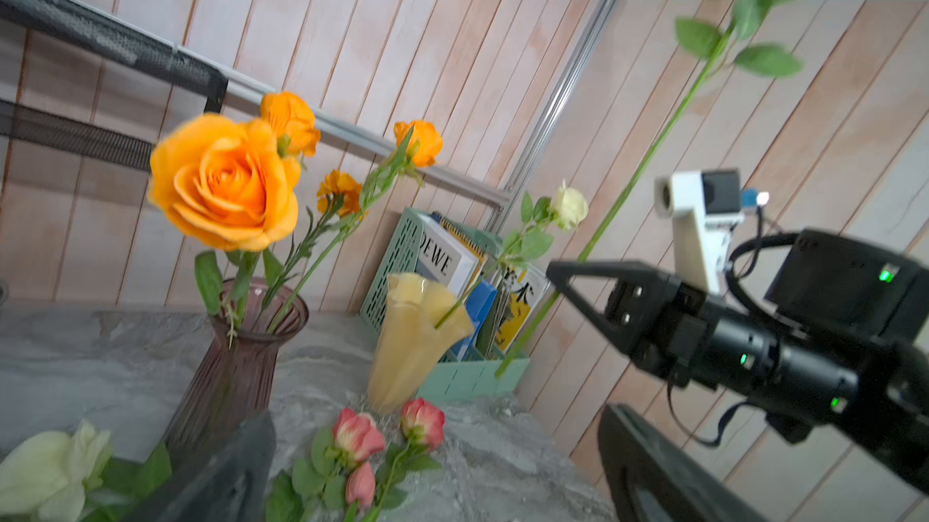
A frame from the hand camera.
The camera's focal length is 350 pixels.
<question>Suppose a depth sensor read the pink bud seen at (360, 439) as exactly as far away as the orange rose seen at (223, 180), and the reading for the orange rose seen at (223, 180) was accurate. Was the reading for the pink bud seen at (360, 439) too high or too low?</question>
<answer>Too low.</answer>
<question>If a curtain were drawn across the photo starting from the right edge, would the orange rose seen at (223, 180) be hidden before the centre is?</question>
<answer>No.</answer>
